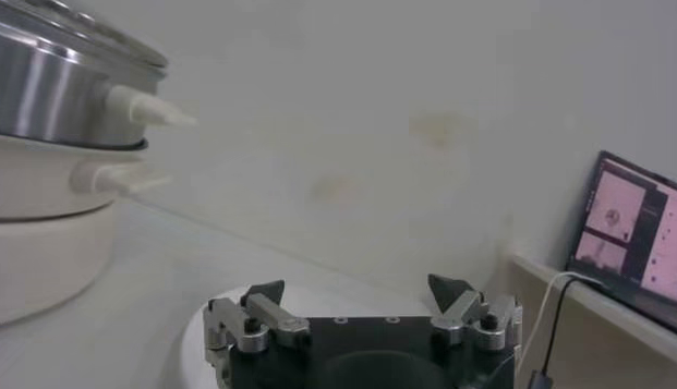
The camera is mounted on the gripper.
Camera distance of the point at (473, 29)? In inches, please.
26.4
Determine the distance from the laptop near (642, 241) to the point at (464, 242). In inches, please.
14.9
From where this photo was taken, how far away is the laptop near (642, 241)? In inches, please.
28.7
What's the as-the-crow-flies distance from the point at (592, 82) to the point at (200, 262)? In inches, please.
31.3
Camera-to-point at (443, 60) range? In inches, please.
26.3
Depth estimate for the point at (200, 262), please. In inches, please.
19.7
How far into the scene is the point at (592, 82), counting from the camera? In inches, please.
27.8
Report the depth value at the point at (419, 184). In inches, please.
27.1
